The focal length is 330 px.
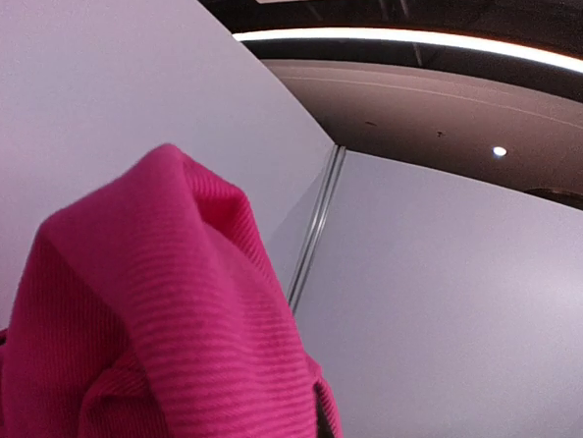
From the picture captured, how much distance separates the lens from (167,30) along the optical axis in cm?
37.1

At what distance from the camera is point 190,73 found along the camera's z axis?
428 millimetres

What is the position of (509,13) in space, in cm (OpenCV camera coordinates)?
(164.5, -153.6, 181.4)

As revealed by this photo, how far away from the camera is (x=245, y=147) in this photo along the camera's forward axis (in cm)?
58.2

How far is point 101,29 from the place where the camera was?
0.974 ft

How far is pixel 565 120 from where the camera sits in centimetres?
165.6

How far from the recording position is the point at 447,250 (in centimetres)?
75.0

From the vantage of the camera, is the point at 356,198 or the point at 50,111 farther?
the point at 356,198

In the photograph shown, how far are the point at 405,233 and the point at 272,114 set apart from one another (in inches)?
17.39

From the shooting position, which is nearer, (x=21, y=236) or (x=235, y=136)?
(x=21, y=236)

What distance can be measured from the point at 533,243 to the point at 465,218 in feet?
0.602

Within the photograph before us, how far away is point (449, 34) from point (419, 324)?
168.3 cm

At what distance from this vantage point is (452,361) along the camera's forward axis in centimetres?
69.0

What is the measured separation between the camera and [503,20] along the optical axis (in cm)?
185.0

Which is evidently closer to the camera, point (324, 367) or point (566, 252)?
point (566, 252)

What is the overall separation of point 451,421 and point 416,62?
7.477 ft

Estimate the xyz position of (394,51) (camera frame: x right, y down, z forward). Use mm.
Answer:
(777, -1257, 2229)

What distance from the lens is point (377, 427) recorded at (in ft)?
2.412

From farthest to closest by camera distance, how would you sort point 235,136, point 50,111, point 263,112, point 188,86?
point 263,112, point 235,136, point 188,86, point 50,111

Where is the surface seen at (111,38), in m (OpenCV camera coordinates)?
(-0.208, -0.210, 0.312)

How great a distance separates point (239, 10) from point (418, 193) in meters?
2.853

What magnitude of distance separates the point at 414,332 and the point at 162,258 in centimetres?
81.0

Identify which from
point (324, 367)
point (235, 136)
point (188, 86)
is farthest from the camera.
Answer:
point (324, 367)
